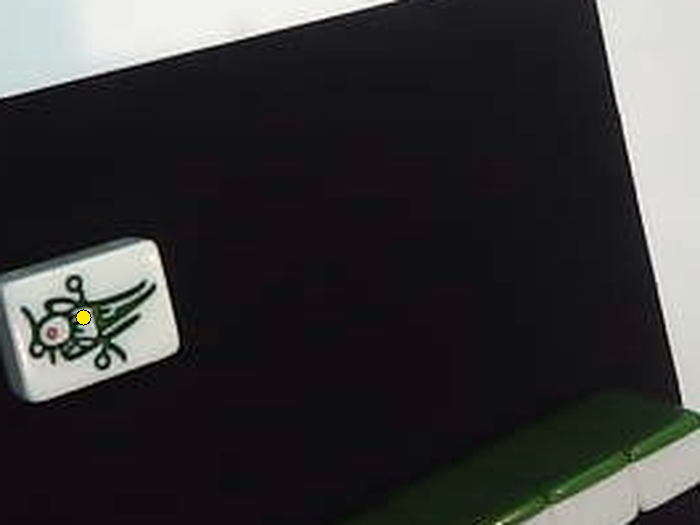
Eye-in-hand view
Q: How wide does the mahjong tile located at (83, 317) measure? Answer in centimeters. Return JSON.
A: {"answer_cm": 4.6}
